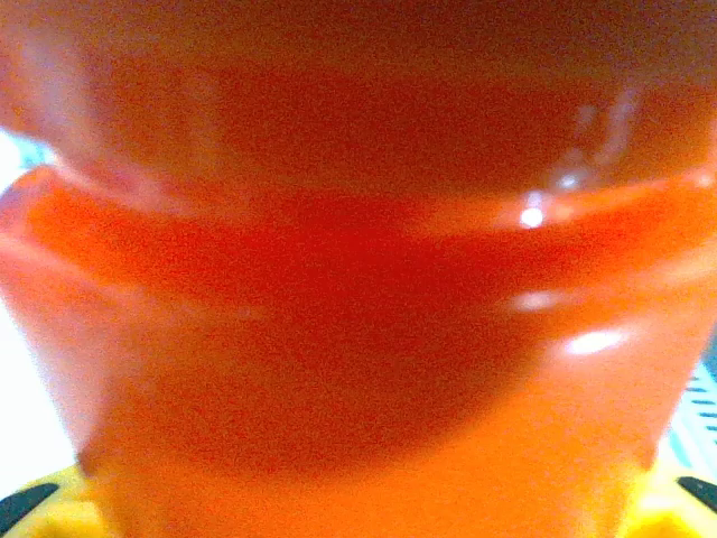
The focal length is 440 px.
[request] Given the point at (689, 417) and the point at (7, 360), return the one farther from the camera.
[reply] The point at (7, 360).
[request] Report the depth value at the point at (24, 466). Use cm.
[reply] Approx. 31.3 cm.
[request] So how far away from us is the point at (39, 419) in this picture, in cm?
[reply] Approx. 34.1 cm.
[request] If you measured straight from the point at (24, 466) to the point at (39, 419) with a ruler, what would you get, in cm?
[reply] Approx. 3.8 cm.
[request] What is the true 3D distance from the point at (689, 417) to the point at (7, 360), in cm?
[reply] Approx. 56.3 cm.
